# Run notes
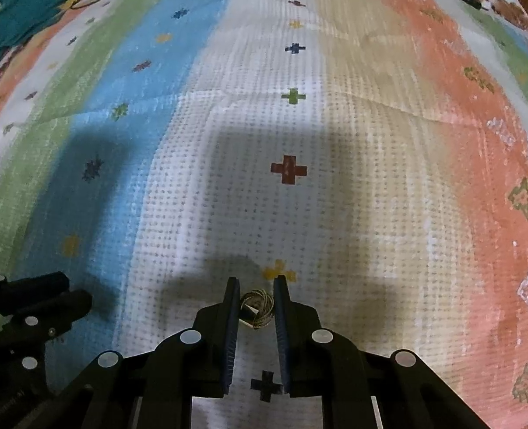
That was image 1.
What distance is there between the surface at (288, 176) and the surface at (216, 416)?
134 millimetres.

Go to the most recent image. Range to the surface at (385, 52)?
195 millimetres.

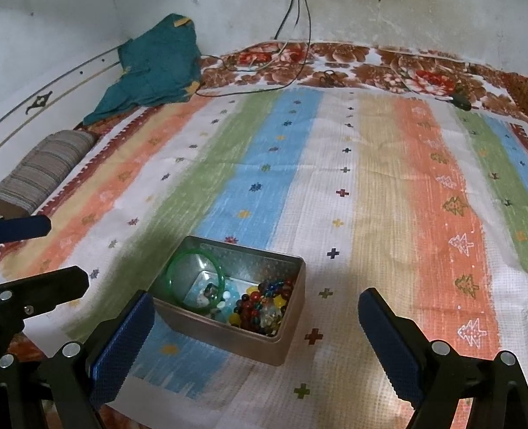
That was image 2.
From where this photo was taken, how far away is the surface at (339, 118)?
585 millimetres.

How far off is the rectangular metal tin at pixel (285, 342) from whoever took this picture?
222 millimetres.

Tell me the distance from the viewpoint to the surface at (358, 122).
565 millimetres.

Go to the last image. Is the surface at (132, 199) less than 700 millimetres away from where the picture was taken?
Yep.

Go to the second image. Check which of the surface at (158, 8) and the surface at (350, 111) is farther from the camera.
The surface at (158, 8).

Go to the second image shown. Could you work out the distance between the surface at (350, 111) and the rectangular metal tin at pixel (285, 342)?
571 millimetres.

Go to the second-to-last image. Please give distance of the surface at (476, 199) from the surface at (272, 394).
171 millimetres.

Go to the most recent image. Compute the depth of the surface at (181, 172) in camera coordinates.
510 millimetres.

